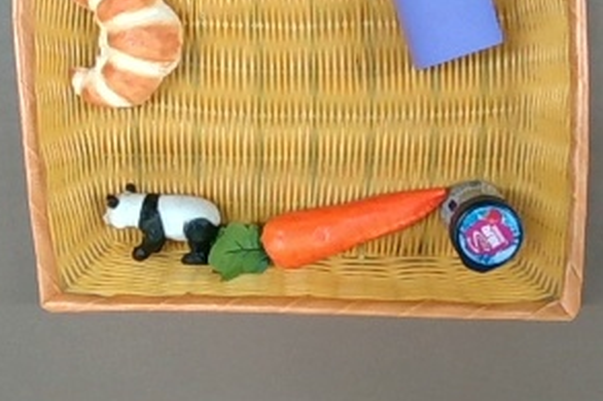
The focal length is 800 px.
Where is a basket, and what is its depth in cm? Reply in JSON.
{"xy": [295, 103], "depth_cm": 61.6}
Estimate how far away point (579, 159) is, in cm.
54.5
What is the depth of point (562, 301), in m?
0.562
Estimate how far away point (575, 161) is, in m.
0.546
